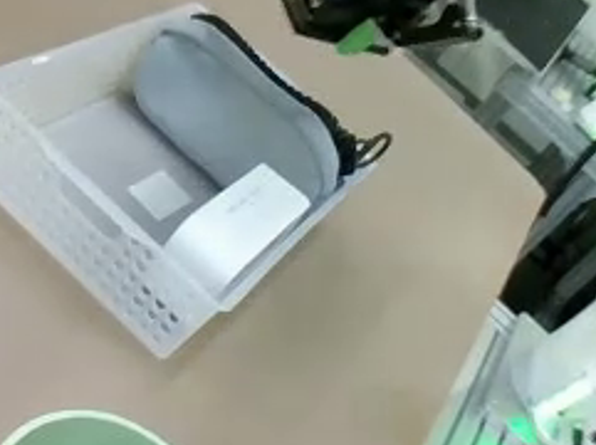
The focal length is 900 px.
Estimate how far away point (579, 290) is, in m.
2.416
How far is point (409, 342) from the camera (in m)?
0.734
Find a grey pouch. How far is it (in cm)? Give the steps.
Pixel: (204, 87)
Edge pixels: (147, 51), (338, 184)
Size in the image = sqrt((338 - 147)^2 + (184 - 51)^2) = 233 px
Actual size ≈ 18.5 cm
Distance from the camera = focal length * actual size / size in the image = 900 * 18.5 / 233 = 71.5 cm
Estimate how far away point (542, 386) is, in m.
0.989
